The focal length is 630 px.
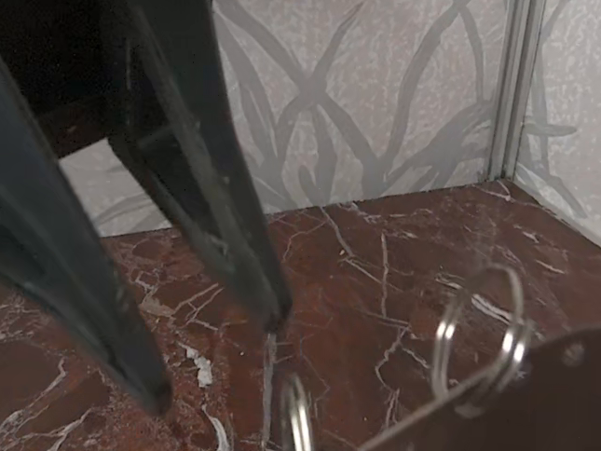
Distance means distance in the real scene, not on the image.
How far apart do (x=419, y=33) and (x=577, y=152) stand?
0.243 meters

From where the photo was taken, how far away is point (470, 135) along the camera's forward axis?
0.882 meters

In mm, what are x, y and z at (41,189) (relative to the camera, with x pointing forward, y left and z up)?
(106, 44, 6)

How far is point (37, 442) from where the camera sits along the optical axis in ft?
1.566

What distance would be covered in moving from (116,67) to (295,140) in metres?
0.658

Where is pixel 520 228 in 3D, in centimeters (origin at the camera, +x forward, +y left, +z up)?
(75.7, -26.1, 0.0)

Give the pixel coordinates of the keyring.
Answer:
[515, 351]

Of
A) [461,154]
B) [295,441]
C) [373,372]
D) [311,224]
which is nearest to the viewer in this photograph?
[295,441]

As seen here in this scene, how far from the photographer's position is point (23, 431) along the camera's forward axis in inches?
19.09

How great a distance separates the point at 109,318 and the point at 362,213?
0.667 metres

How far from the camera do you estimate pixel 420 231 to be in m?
0.740

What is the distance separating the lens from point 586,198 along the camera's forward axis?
788 mm

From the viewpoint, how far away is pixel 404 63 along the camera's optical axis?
801 millimetres

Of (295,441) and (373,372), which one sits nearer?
(295,441)

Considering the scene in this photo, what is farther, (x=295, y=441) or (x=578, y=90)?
(x=578, y=90)

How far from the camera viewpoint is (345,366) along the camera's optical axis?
1.814 feet

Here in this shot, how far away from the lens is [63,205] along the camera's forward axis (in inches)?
4.22

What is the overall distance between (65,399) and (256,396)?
0.147m
